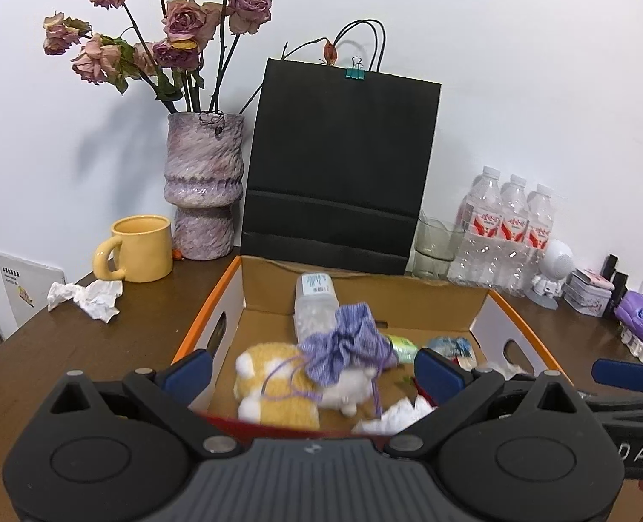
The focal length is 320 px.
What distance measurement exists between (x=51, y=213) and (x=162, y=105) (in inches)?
17.35

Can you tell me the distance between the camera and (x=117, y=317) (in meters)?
0.33

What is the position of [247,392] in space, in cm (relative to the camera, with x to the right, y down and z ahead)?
(-5.3, 9.4, 20.9)

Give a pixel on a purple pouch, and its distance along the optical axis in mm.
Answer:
(349, 343), 201 mm

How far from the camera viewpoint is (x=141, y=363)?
0.27 meters

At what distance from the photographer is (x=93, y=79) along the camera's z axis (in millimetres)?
281

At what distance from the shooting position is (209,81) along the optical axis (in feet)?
1.60

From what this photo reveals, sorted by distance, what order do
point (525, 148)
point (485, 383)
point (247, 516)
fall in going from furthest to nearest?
point (525, 148) > point (485, 383) > point (247, 516)

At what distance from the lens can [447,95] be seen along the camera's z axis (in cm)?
47.3

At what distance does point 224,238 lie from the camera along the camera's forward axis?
512 mm

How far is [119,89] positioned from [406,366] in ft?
1.70

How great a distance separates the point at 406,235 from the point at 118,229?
429mm

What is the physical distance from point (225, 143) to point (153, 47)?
18.5 cm

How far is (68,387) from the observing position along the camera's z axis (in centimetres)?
6.7

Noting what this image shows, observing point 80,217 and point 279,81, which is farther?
point 80,217

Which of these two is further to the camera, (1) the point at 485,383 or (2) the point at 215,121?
(2) the point at 215,121

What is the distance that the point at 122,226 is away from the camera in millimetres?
419

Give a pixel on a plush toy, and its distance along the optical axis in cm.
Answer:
(273, 386), 20.4 cm

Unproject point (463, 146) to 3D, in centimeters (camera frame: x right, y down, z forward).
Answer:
(25.4, -20.8, 50.5)
